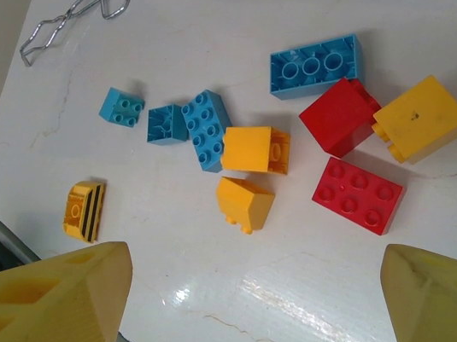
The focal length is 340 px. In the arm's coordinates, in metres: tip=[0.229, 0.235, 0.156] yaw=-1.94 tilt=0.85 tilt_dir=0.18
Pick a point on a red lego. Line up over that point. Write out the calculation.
Red lego: pixel (362, 197)
Spot straight below the gripper: (370, 236)
Error right in the picture ≈ 0.000 m
Error up in the picture ≈ 0.024 m
Picture right, in the arm's axes = (cos(yaw), sin(yaw)) = (cos(-1.94), sin(-1.94)) = (-0.361, -0.933)
Picture up, in the arm's axes = (-sin(yaw), cos(yaw)) = (0.933, -0.361)
Move = error right * picture right + error up * picture up = 0.000 * (-0.361, -0.933) + 0.024 * (0.933, -0.361) = (0.022, -0.009) m
Target = tip + move = (0.229, 0.235) + (0.022, -0.009) = (0.251, 0.226) m
Distance to move = sqrt(0.022^2 + (-0.009)^2) = 0.024 m
Lined up before moving (within 0.02 m)? 0.024 >= 0.02, so no
